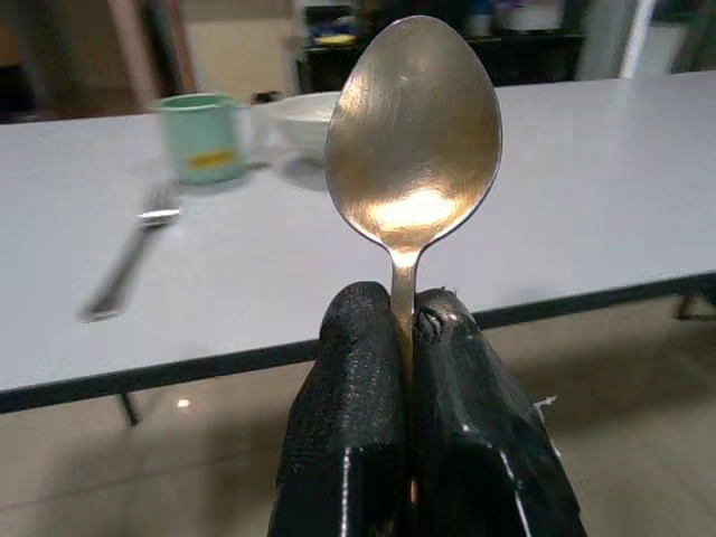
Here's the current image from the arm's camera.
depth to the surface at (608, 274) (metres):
0.295
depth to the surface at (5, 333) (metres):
0.261
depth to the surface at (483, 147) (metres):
0.117
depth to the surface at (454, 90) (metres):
0.120
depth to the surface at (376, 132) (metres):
0.123
